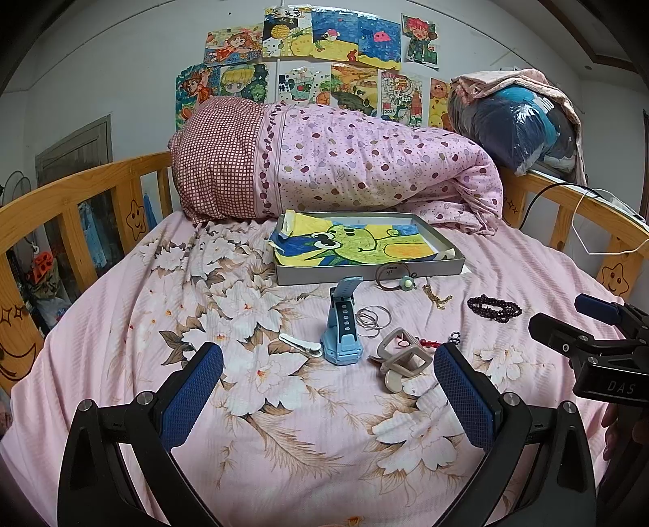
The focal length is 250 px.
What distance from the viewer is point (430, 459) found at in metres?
0.156

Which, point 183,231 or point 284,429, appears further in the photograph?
point 183,231

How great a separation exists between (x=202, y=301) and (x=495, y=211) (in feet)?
2.369

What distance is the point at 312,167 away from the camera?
545 millimetres

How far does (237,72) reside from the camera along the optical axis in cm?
89.6

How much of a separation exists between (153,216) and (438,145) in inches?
56.00

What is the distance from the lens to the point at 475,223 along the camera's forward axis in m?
0.585

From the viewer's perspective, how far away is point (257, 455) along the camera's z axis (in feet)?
0.519

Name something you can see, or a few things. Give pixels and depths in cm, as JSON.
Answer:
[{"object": "blue watch", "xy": [342, 328], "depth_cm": 25.0}]

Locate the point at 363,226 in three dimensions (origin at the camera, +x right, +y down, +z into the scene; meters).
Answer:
(0.093, -0.117, 0.611)

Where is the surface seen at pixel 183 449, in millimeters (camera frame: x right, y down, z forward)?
(-122, 152, 147)

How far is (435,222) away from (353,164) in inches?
10.90

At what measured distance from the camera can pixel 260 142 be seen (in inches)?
21.51

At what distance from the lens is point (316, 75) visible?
0.979 meters

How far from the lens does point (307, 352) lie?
0.271m

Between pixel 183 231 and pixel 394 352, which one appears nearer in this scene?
pixel 394 352

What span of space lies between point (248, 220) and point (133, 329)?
453 millimetres

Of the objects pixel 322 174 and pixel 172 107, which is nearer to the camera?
pixel 322 174
